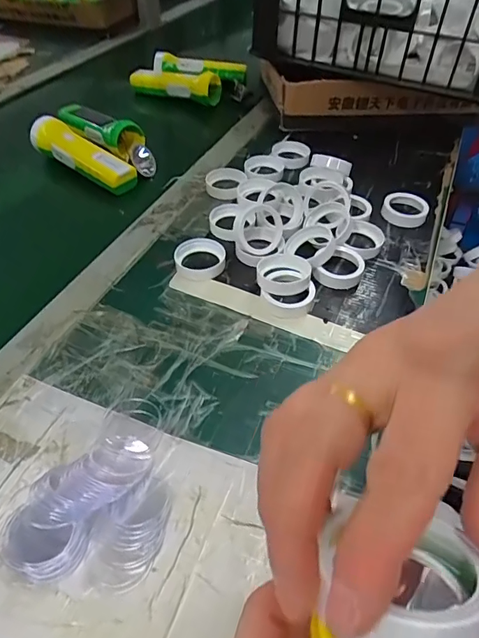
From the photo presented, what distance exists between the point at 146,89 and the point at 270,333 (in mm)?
597

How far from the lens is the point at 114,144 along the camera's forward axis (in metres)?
0.611

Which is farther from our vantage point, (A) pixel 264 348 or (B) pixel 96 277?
(B) pixel 96 277

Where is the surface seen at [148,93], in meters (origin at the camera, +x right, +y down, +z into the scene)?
(-0.163, -0.405, 0.791)

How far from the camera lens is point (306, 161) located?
0.614m

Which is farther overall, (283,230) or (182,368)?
(283,230)

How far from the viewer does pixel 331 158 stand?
0.550m

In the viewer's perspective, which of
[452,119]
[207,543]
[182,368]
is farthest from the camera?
[452,119]

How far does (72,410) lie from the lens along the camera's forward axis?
358mm

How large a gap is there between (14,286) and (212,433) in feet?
1.319

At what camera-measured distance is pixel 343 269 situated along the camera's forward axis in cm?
49.4

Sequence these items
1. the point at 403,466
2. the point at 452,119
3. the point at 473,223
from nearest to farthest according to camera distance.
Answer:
the point at 403,466 < the point at 452,119 < the point at 473,223

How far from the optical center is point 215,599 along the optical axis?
274mm

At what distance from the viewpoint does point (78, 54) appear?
919 millimetres

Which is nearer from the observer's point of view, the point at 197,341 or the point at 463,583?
the point at 463,583

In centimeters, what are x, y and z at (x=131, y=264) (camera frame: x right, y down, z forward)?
(-11.5, -5.9, 47.1)

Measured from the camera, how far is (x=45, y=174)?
626 millimetres

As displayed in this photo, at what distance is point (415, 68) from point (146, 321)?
1.616 feet

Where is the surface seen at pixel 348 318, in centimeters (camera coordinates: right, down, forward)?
(10.6, 0.0, 42.9)

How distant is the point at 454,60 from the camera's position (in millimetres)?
556

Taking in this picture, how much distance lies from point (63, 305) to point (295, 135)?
463mm

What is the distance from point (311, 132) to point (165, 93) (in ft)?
0.889

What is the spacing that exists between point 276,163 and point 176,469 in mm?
435
